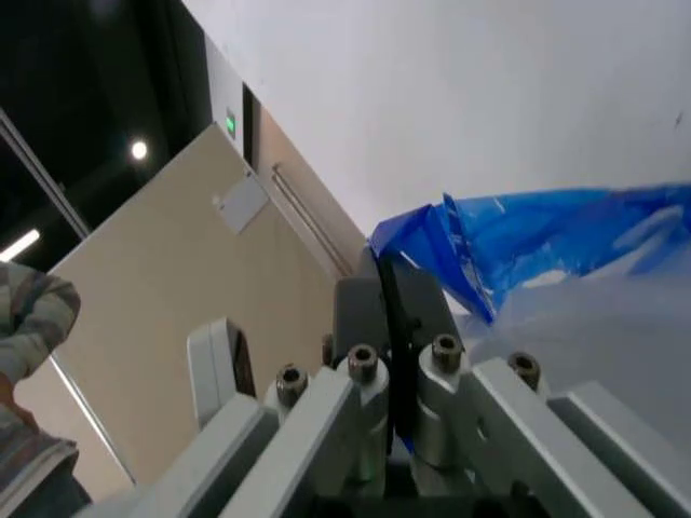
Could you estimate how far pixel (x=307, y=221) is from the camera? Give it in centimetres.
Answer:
Pixel (x=307, y=221) sits 340.1 cm from the camera.
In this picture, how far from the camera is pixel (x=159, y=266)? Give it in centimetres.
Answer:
In camera coordinates, pixel (x=159, y=266) has a depth of 185.9 cm.
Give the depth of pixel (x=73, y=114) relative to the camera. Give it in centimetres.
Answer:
In camera coordinates, pixel (x=73, y=114) has a depth of 307.0 cm.
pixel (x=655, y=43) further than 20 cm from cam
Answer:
Yes.
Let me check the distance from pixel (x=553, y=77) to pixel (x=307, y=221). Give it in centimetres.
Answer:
The 3D distance between pixel (x=553, y=77) and pixel (x=307, y=221) comes to 305.8 cm.
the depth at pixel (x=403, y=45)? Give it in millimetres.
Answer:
The camera is separated from pixel (x=403, y=45) by 516 mm.
